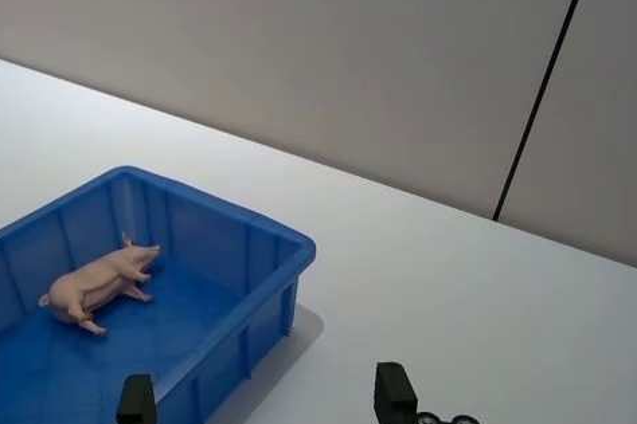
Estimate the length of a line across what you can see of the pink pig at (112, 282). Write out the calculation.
Physical size ≈ 9.2 cm
Endpoints: (61, 320), (160, 248)
Apparent size = sqrt((160 - 61)^2 + (320 - 248)^2) = 122 px
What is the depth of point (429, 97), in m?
0.475
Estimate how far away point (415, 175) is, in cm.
52.0
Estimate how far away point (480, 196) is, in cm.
49.2
